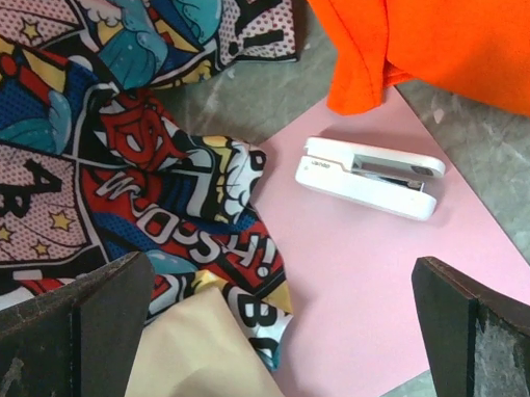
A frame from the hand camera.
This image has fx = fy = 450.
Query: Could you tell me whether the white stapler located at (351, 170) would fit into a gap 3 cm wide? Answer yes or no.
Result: No
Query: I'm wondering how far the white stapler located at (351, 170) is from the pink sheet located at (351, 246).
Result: From the pink sheet located at (351, 246) to the white stapler located at (351, 170) it is 5.7 cm.
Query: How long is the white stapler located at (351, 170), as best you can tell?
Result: Based on the photo, the length of the white stapler located at (351, 170) is estimated at 8.9 cm.
